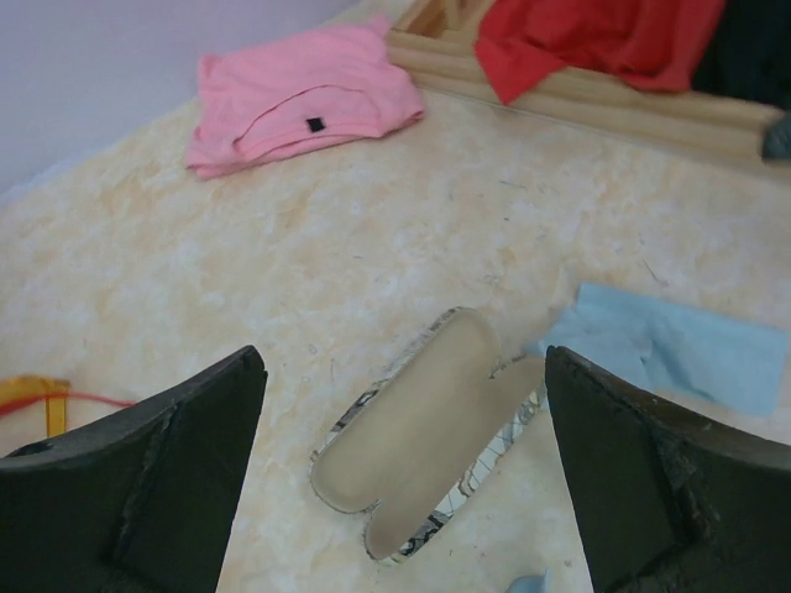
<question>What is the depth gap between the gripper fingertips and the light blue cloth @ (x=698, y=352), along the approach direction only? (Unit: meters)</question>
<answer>0.103 m</answer>
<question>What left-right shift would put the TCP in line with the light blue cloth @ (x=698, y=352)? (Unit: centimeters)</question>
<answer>Right 20.2 cm</answer>
